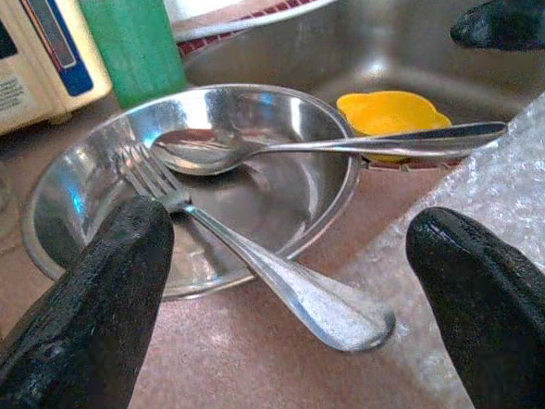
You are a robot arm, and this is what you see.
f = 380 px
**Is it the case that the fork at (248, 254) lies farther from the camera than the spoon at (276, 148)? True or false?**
false

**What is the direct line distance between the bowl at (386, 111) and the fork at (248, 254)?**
~391 mm

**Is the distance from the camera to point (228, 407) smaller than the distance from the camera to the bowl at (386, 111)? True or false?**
true

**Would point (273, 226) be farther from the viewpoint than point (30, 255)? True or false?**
true

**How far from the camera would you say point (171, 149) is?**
~238 mm

